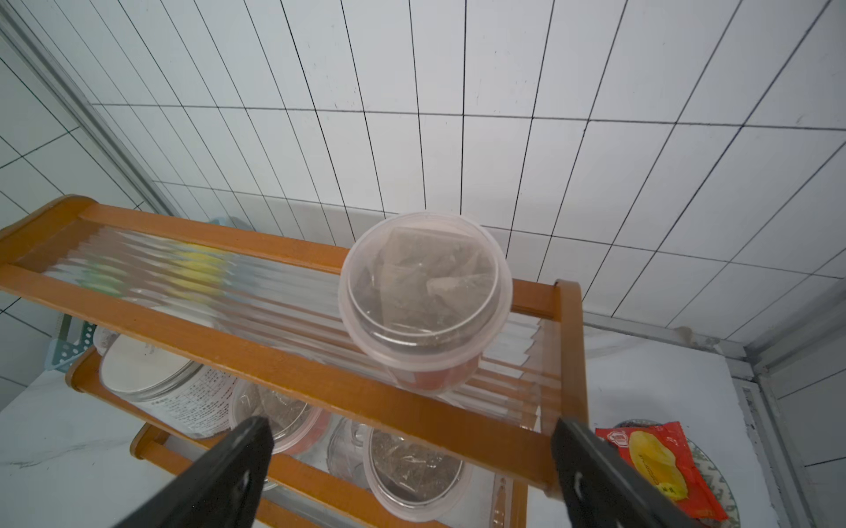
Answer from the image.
- How far back from the lens is the lid seen at (x=139, y=365)?
- Approximately 228mm.
- Relative to my gripper, is the lid seen at (x=139, y=365) on the left or the right?
- Left, that's it.
